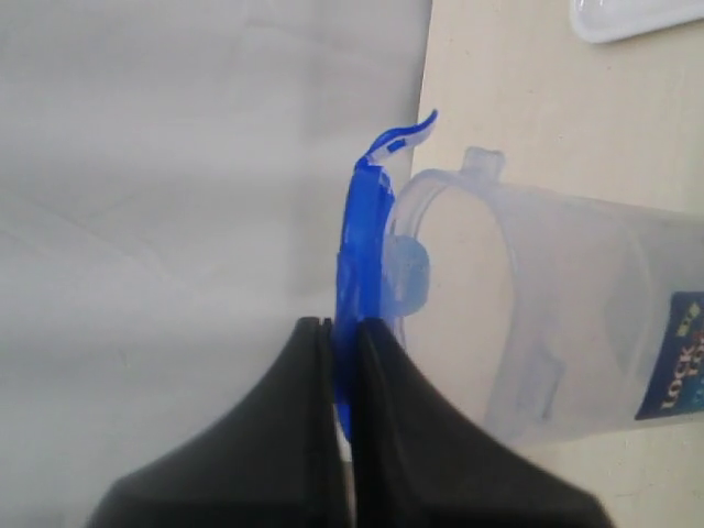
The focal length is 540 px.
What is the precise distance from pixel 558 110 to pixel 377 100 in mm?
204

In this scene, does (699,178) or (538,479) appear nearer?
(538,479)

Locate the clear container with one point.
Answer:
(550, 319)

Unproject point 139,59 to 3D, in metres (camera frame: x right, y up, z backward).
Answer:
(-0.172, 0.147, -0.447)

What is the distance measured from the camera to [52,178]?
1.441 feet

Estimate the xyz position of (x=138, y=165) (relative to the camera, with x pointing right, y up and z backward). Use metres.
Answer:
(-0.178, 0.062, -0.458)

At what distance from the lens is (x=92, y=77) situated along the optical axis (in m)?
0.439

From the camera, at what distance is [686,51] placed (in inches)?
10.51

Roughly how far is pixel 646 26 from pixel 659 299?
0.662ft

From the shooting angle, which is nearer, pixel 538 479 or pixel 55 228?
pixel 538 479

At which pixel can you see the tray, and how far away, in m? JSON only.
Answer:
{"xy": [638, 17], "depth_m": 0.291}

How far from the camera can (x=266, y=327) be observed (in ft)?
1.697

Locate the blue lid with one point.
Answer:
[360,242]

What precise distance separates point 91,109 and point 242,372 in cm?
26.5

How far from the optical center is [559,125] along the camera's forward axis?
35.4 cm

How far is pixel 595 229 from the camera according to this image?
0.456ft

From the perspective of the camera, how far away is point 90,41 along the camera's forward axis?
0.434 meters

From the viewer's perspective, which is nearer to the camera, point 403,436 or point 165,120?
point 403,436

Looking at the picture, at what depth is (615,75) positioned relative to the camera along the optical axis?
0.310 meters

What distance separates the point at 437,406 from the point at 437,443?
0.012 m
